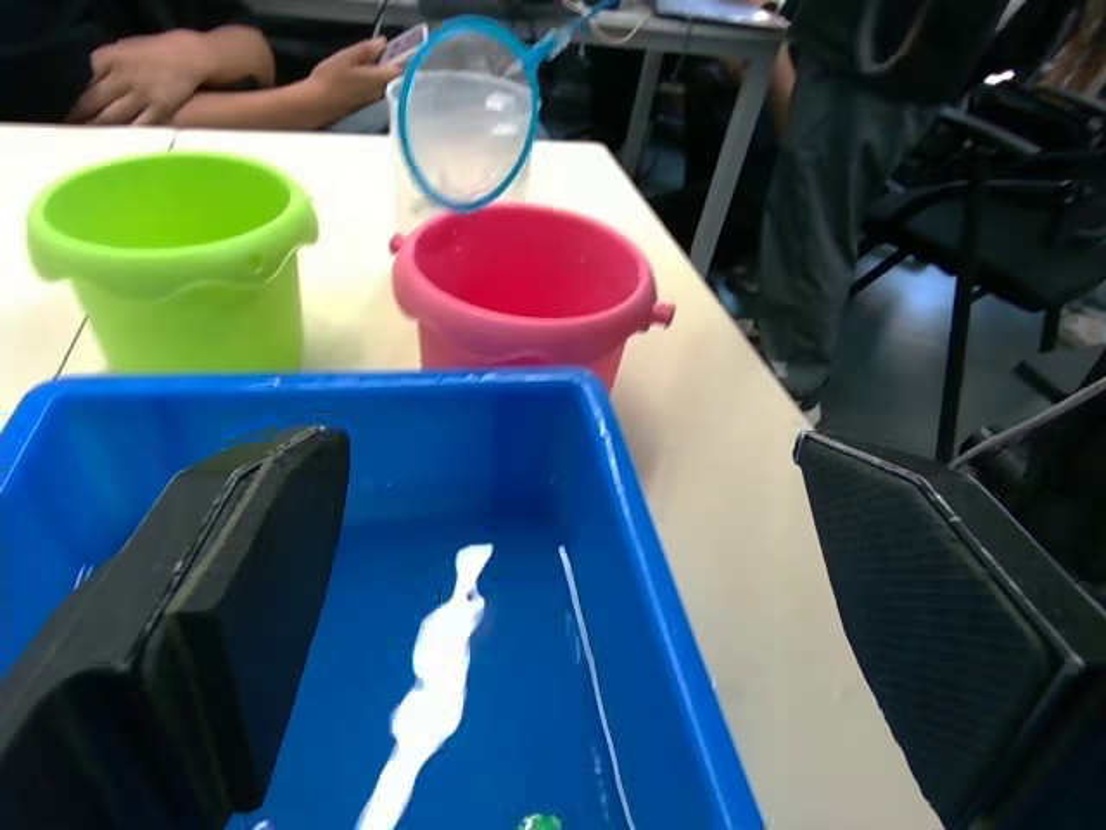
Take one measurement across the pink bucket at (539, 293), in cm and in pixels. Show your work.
Physical size ≈ 11.3 cm
Edge pixels: (393, 277), (672, 308)
Apparent size = sqrt((672 - 393)^2 + (308 - 277)^2) = 281 px
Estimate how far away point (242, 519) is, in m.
0.065
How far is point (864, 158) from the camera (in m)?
1.074
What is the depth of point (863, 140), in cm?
105.5
